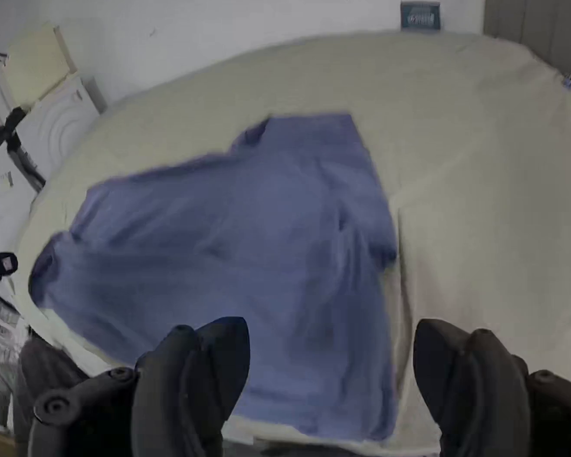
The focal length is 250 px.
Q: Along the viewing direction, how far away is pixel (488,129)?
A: 10.0in.
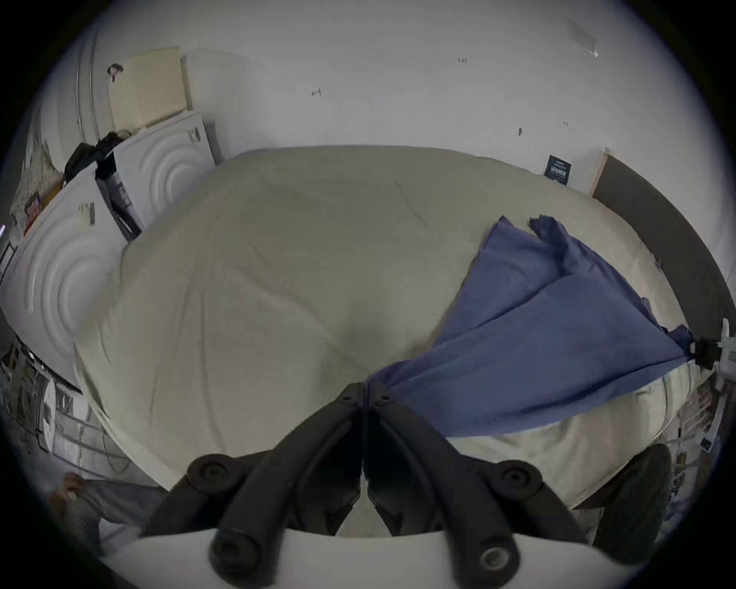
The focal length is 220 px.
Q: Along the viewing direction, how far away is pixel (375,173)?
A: 20.5in.
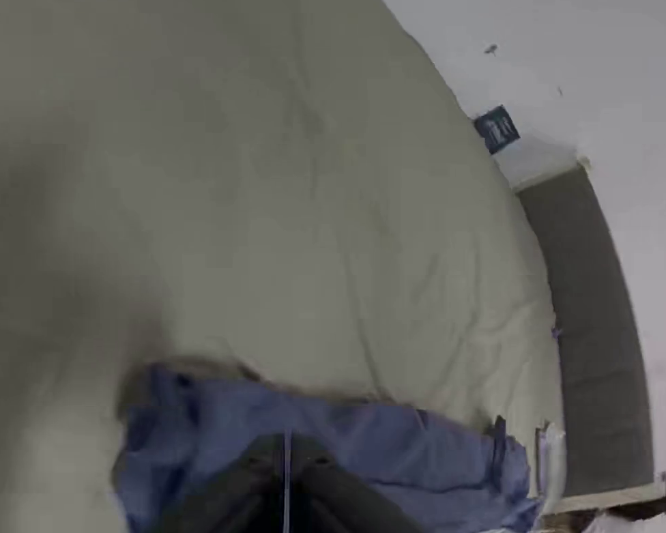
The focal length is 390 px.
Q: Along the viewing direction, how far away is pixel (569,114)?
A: 46.8in.
